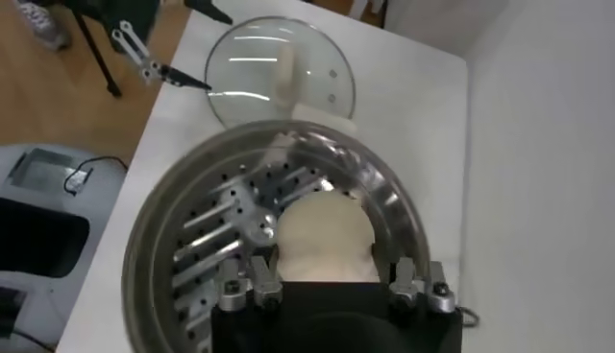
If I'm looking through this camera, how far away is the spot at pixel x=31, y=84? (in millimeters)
1261 millimeters
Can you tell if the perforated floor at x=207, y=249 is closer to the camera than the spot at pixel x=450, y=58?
Yes
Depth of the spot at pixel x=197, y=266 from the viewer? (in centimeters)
35.2 centimeters
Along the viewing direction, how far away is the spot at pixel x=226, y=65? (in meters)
0.581 meters
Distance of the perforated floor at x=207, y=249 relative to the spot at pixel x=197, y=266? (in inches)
0.8 inches
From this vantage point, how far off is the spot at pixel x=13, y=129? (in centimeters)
120.3 centimeters
